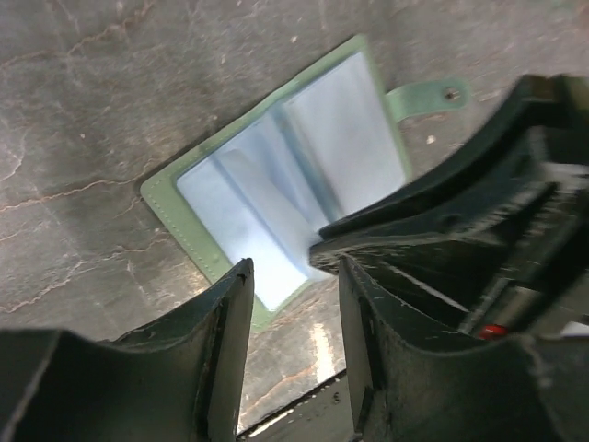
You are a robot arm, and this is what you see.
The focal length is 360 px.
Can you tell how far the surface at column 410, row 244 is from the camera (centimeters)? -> 14.4 centimeters
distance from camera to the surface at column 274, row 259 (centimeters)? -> 20.7 centimeters
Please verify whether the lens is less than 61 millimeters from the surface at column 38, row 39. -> No
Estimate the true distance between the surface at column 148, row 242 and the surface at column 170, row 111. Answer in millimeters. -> 61 millimeters
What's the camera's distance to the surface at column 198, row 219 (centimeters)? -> 17.8 centimeters
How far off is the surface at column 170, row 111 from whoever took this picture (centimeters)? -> 16.3 centimeters
